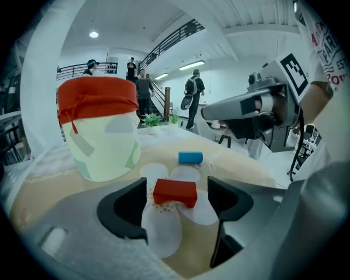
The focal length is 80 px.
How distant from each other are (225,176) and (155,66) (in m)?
4.591

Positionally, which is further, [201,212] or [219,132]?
[219,132]

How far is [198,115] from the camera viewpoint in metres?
3.041

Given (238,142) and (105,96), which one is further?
(238,142)

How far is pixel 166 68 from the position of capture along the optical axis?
11.074 ft

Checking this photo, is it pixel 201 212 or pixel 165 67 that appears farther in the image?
pixel 165 67

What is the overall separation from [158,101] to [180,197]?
12.340 ft

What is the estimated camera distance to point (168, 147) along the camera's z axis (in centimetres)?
28.1

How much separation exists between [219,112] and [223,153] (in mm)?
207

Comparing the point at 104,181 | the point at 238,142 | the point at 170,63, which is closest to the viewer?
the point at 104,181

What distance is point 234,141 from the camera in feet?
7.691

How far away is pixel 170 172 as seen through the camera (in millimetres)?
175

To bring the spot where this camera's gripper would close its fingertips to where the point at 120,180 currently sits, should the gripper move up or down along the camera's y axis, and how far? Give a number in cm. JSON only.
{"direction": "down", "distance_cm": 3.3}

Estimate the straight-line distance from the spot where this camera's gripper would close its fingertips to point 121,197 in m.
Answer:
0.082

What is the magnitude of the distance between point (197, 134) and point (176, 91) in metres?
3.973

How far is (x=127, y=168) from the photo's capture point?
0.162m

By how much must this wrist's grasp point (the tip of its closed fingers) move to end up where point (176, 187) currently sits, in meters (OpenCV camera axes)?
(-0.008, 0.019, 0.001)

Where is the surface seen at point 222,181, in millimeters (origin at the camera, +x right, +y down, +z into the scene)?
(43, 41, 67)

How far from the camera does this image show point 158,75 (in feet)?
13.031

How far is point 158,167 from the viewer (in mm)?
191

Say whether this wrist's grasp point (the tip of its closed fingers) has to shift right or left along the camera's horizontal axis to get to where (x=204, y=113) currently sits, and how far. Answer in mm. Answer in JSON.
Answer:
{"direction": "right", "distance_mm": 37}

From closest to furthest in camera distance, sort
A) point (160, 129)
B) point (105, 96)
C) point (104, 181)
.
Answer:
point (105, 96), point (104, 181), point (160, 129)

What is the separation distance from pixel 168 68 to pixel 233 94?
327.9cm

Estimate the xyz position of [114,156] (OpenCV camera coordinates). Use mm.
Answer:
(-114, 33, 131)

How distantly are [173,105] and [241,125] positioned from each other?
176.25 inches

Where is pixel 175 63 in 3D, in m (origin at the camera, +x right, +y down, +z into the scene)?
(-0.042, -3.228, 2.862)

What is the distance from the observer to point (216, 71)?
233.5 centimetres
